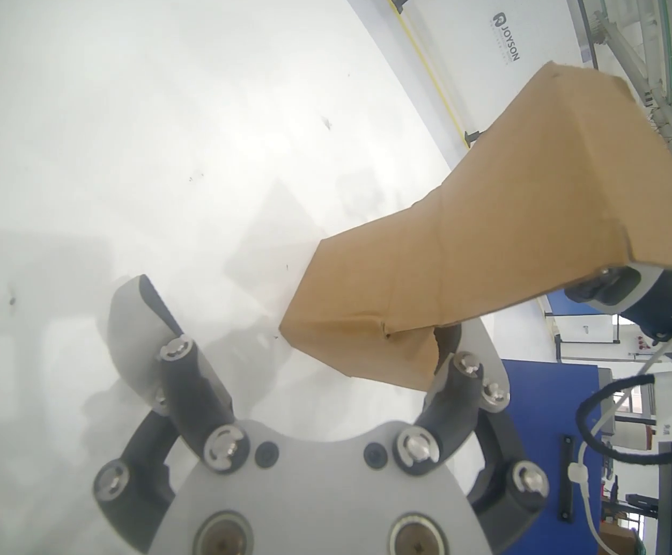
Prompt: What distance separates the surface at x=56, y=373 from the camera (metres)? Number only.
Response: 0.088

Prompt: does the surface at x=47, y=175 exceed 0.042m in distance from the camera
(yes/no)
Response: Yes

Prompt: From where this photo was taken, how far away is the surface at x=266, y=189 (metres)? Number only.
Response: 0.169

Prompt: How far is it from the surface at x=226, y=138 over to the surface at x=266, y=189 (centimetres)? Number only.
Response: 3.8

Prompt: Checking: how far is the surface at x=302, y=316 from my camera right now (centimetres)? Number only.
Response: 14.9

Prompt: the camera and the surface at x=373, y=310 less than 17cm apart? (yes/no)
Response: Yes

